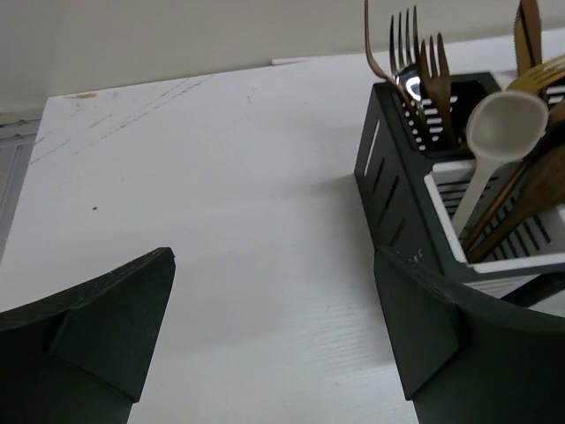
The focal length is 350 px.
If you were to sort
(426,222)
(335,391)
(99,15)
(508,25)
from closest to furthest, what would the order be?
(426,222), (335,391), (99,15), (508,25)

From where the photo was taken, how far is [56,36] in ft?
1.427

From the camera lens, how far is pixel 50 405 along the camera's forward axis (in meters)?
0.074

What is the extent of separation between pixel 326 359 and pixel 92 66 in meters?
0.485

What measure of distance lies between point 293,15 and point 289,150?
19.3 centimetres

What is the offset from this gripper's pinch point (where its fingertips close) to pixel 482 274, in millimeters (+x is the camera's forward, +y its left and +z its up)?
(62, -128, -19)

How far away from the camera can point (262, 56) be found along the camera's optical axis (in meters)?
0.512

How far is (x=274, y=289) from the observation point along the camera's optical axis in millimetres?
344

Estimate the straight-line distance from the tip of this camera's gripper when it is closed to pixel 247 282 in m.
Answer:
0.208

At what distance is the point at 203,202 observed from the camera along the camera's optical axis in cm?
40.0

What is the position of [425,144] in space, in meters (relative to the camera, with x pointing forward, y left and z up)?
(0.309, -0.127, 0.065)

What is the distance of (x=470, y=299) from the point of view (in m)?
0.086

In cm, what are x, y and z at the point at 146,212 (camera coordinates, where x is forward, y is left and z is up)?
(39.6, 15.9, 0.5)

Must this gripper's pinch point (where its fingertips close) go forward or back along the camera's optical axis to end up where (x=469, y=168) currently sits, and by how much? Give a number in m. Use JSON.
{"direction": "forward", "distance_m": 0.101}

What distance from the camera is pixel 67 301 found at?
0.087 meters

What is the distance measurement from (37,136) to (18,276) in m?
0.208

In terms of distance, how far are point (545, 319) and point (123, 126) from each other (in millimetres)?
503

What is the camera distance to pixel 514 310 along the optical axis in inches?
3.09

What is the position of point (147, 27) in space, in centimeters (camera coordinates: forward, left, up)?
(44.7, 17.9, 24.7)

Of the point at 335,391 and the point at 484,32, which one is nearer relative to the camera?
the point at 335,391

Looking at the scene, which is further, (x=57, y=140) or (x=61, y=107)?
(x=61, y=107)

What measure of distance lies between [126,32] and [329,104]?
283 mm

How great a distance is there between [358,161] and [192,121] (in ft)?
0.769

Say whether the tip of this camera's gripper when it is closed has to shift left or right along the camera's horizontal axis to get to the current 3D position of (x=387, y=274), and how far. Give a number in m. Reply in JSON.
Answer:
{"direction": "right", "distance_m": 0.044}

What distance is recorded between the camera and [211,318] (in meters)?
0.332

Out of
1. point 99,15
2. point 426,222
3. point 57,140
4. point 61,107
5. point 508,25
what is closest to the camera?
point 426,222

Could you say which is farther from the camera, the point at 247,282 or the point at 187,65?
the point at 187,65
